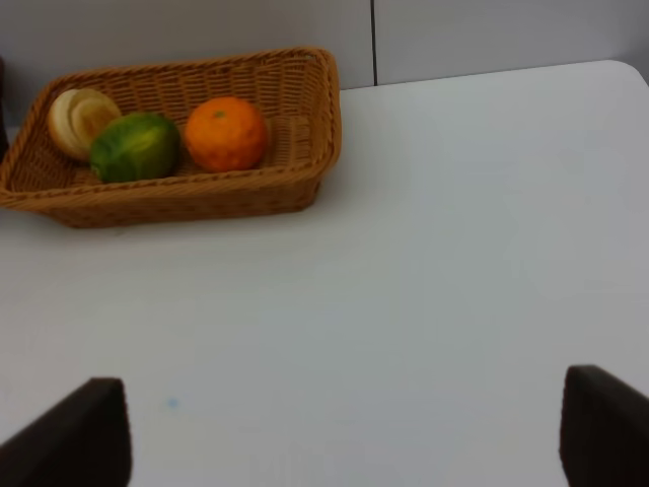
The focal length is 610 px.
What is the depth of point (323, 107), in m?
0.550
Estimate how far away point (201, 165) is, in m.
0.556
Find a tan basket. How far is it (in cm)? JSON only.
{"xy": [291, 83], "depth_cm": 60.8}
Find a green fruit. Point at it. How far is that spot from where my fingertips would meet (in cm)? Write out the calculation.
Where the fingertips would meet: at (347, 405), depth ≈ 12.0 cm
Green fruit: at (138, 147), depth ≈ 52.1 cm
Forward = object depth - fingertip depth = 52.1 - 12.0 = 40.1 cm
Right of the fingertips ≈ -16.1 cm
Down from the fingertips ≈ -11.6 cm
Distance = sqrt(forward^2 + right^2 + down^2) = sqrt(40.1^2 + (-16.1)^2 + (-11.6)^2) = 44.7 cm
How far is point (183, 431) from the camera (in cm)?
40.7
